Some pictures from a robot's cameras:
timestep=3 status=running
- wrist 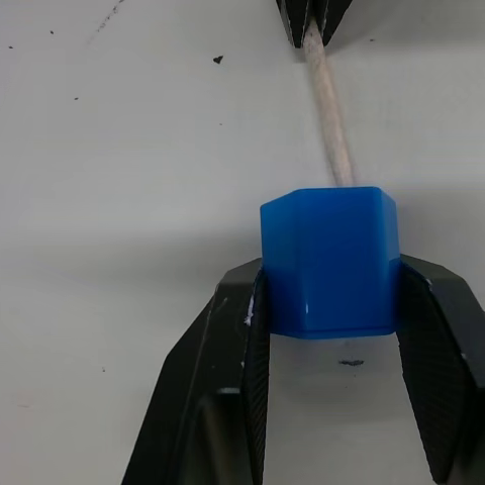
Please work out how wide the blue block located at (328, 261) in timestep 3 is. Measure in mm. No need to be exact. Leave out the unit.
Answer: 30
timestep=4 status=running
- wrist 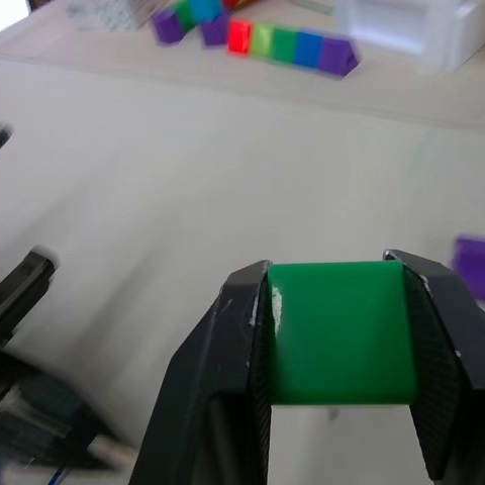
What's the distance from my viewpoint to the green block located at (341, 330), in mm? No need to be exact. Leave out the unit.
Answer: 78
